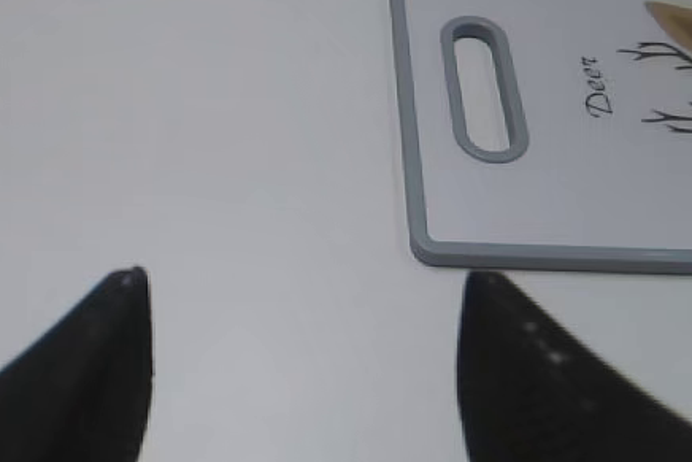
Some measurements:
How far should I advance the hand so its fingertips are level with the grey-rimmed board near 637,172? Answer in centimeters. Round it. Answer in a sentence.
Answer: The axial distance from the jaws to the grey-rimmed board near 637,172 is 27 centimeters.
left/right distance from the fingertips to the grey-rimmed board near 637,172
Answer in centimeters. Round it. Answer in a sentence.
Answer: To line the gripper up with the grey-rimmed board near 637,172, it needs to move 18 centimeters right.
